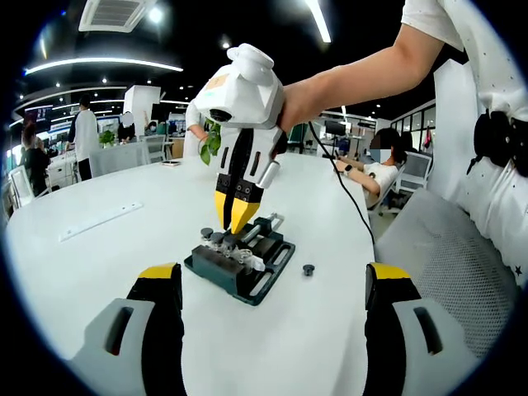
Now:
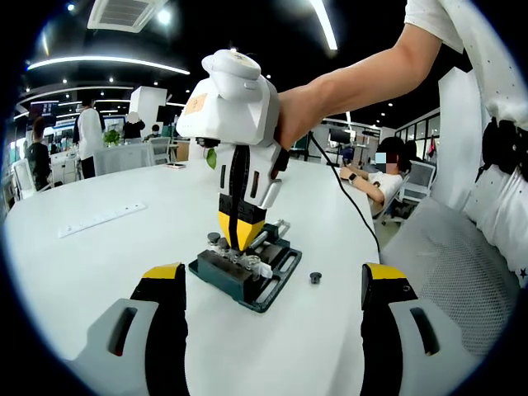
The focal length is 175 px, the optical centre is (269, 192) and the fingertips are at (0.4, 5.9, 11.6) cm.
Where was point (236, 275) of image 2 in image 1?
[229, 268]
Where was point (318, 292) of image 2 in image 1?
[312, 285]
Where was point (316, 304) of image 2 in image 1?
[310, 296]
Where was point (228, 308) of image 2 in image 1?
[221, 302]
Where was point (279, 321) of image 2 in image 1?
[273, 314]
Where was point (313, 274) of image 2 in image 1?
[306, 266]
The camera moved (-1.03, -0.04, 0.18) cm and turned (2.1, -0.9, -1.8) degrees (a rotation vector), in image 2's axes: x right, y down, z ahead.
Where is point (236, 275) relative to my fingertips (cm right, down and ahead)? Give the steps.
Match in image 1: (229, 268)
Lens distortion: small
Corrected for the turn = (229, 268) rotated by (-2.1, 0.9, 1.8) degrees = (229, 274)
Parallax in x = 229 - 236 = -7 px, too small to triangulate
Estimated depth ~ 19.8 cm
Right of the camera ~ -4.2 cm
Down from the camera ~ 10.3 cm
Offset = (right, down, depth) - fingertips = (-4.2, 10.3, 19.8) - (0.4, 5.9, 11.6) = (-4.6, 4.4, 8.2) cm
Is that point where the fingertips would close? no
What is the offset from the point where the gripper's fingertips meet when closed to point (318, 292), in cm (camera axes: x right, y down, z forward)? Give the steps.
Match in image 1: (312, 285)
Lens distortion: too large to triangulate
Estimated depth ~ 22.7 cm
Right of the camera ~ 7.4 cm
Down from the camera ~ 15.3 cm
Offset = (right, down, depth) - fingertips = (7.4, 15.3, 22.7) - (0.4, 5.9, 11.6) = (7.0, 9.4, 11.1) cm
Is that point where the fingertips would close? no
